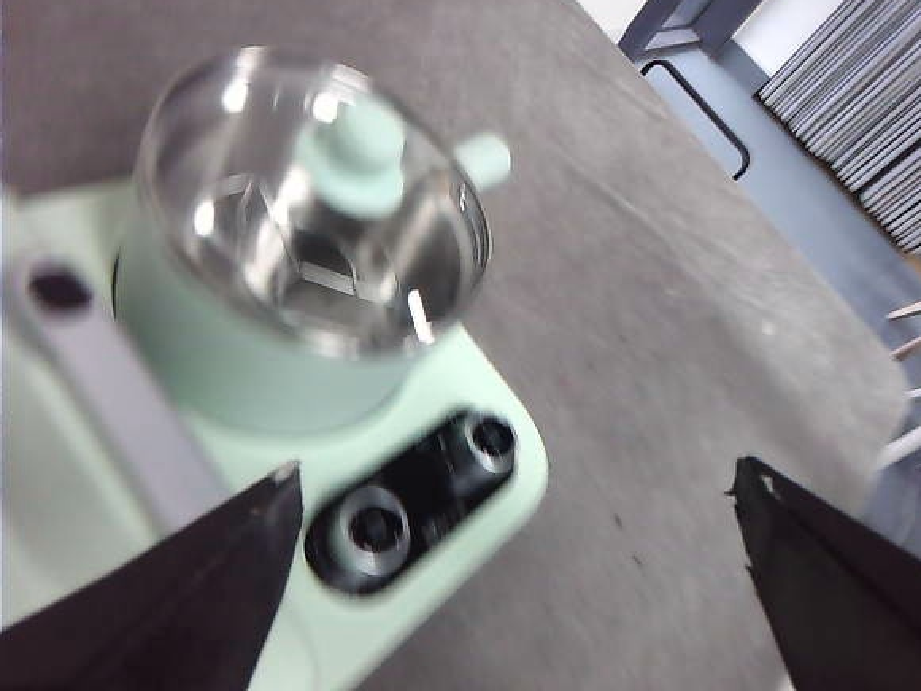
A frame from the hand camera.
1. find the forward offset of the steamer at (223, 356) from the fingertips along the gripper's pointing direction
Answer in centimeters. Answer in a sentence.
The steamer at (223, 356) lies ahead of the gripper tips, along the gripper axis, by 16.4 cm.
2. Does reaching the steamer at (223, 356) mean moving the hand left or right? Answer in a sentence.
To line up with the steamer at (223, 356), the gripper must shift left.
